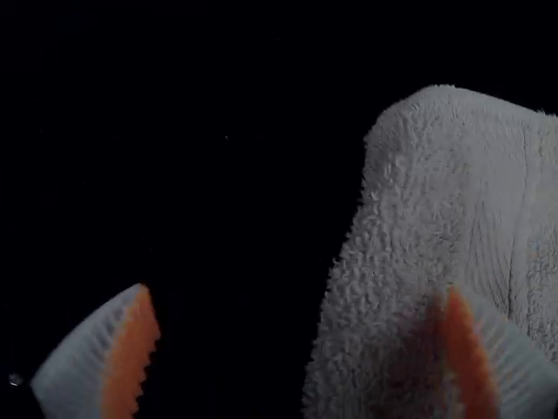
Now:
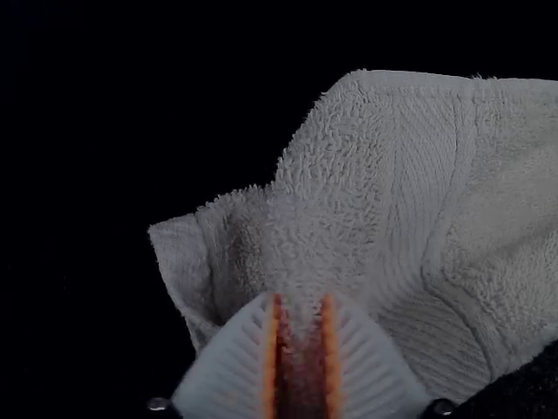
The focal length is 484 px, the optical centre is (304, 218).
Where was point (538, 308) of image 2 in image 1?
out of view
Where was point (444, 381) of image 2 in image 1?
out of view
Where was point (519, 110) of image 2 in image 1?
out of view
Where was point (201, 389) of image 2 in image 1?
moved
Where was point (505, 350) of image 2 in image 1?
out of view
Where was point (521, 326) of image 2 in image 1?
out of view
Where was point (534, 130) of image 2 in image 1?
out of view
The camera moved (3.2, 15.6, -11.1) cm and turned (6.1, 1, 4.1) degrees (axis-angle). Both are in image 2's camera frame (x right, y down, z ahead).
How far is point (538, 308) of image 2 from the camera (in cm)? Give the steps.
In image 1: out of view, so can't triangulate
Depth by eye ≈ 14.9 cm
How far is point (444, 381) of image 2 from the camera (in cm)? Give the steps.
In image 1: out of view, so can't triangulate
Depth by eye ≈ 14.2 cm
